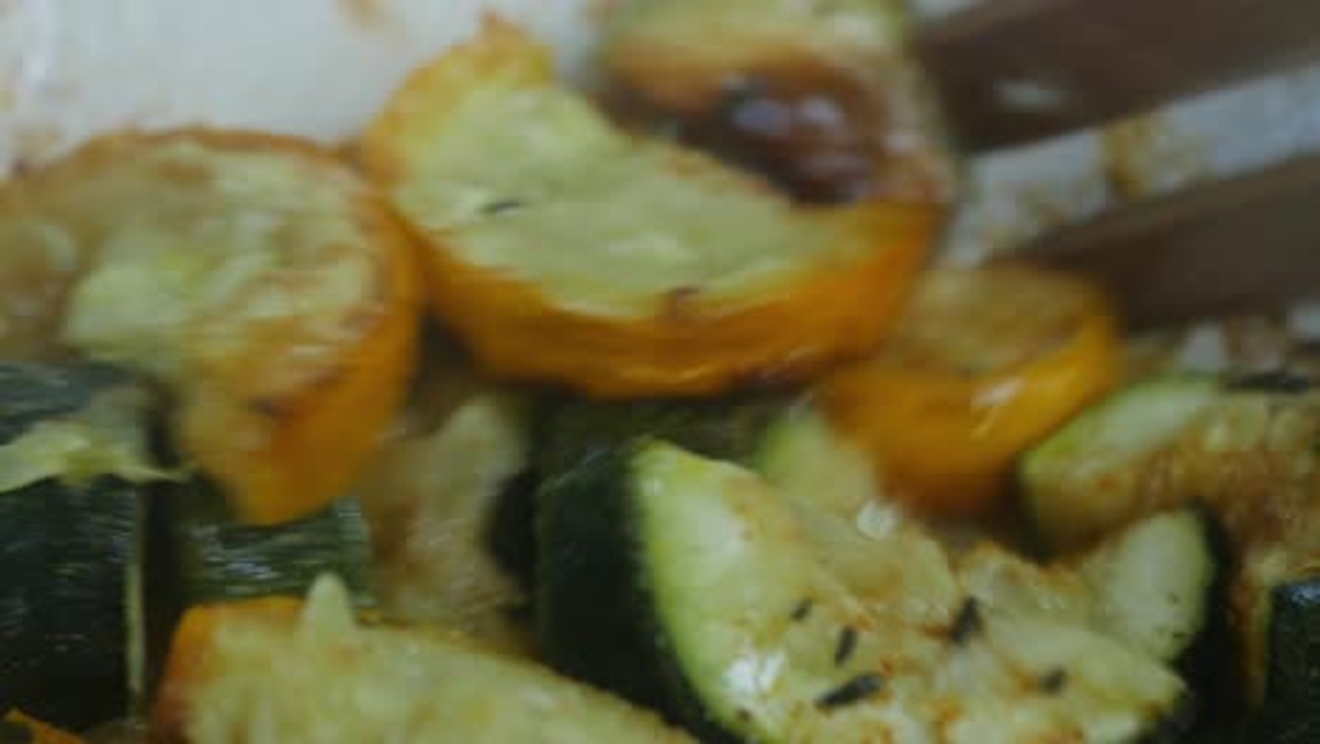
camera-to-roasted vegetable at pixel (621, 238) distance	18.8 centimetres.
the green zucchini slice at pixel (1092, 587) distance from lens	17.7 centimetres.
real distance the roasted vegetable at pixel (621, 238) to the green zucchini slice at pixel (1092, 587)	4.3 centimetres.
